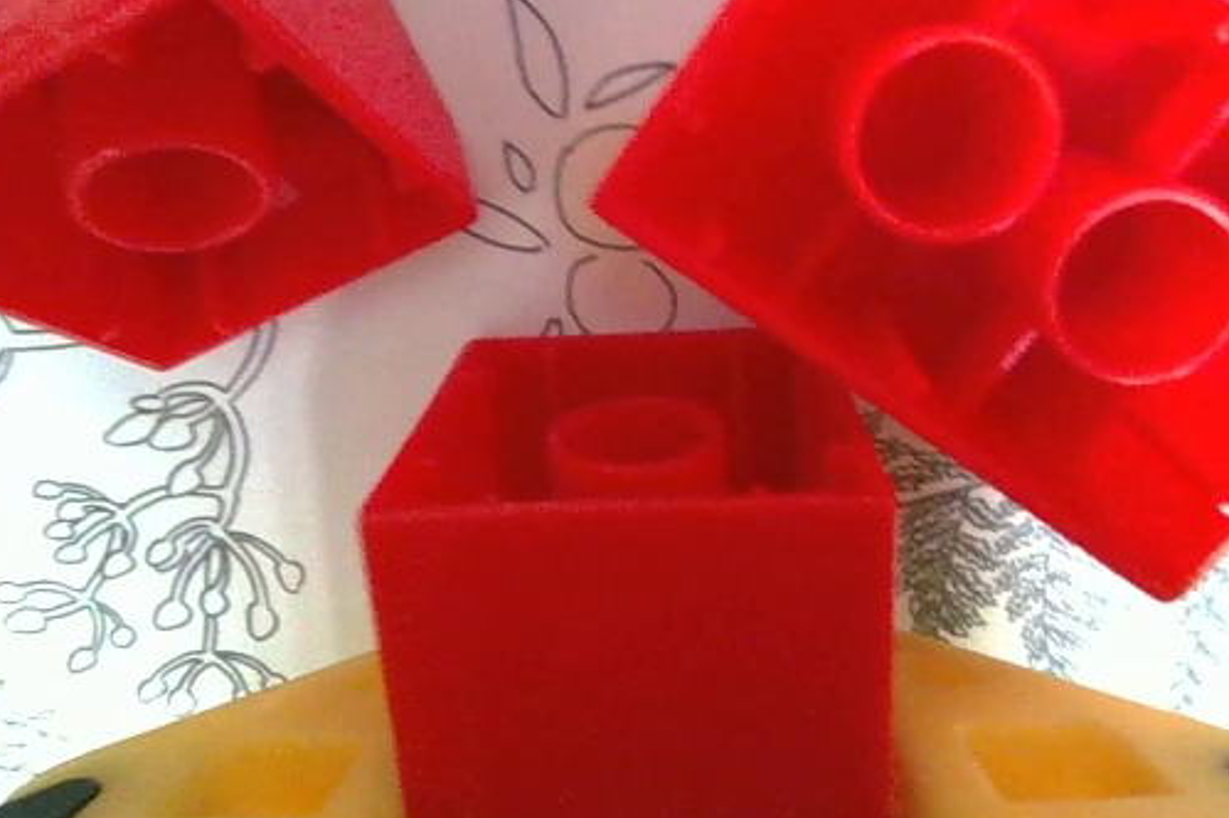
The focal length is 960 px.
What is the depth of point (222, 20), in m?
0.063
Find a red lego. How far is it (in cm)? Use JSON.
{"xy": [634, 661], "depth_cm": 5.7}
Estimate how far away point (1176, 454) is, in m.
0.064
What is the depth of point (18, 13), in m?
0.052
